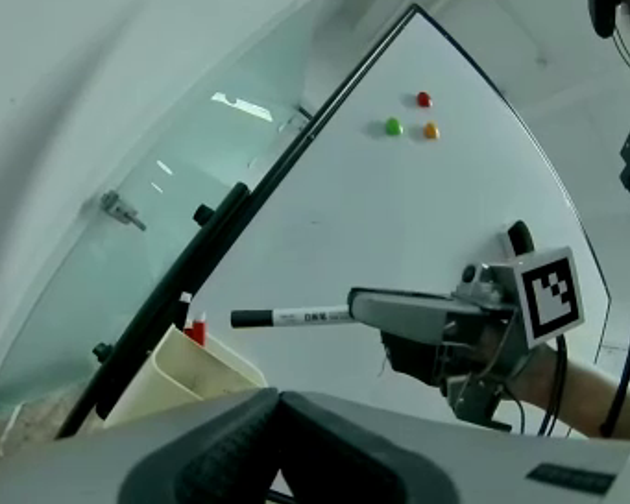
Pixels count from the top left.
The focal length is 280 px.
The distance from the camera to point (200, 139) is 104.3 centimetres.
The marker seen at (307, 318) is at a depth of 23.8 centimetres.
Relative to the camera, point (497, 259) sits at a depth of 46.0 centimetres.
Of the tray seen at (196, 370) and point (207, 338), the one sitting further away is point (207, 338).
The distance from the camera to point (80, 281) exceeds that to point (368, 102) by 41.5 centimetres.
